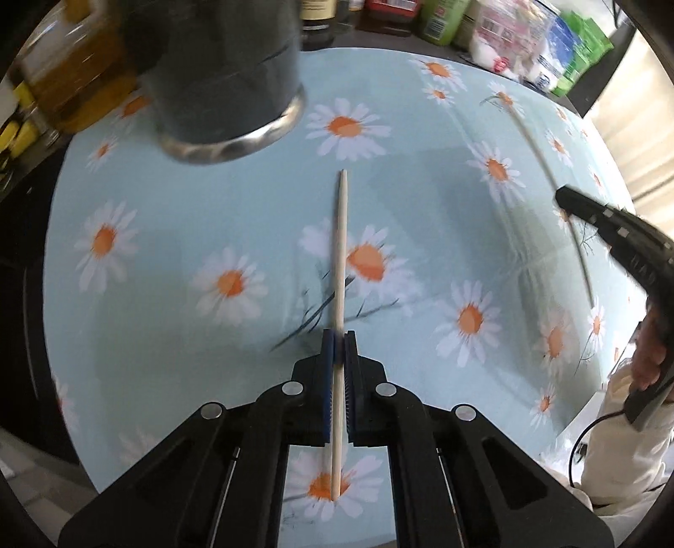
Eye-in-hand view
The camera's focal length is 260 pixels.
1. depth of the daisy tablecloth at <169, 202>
133 mm.
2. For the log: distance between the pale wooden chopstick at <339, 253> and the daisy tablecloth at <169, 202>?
111 mm.
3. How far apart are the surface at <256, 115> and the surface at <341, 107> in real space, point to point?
70 mm.
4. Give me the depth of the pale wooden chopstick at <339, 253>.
140 mm.
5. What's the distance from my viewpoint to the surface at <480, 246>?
158 mm.
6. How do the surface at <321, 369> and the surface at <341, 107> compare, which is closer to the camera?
The surface at <321, 369>.
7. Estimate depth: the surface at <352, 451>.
119 mm.
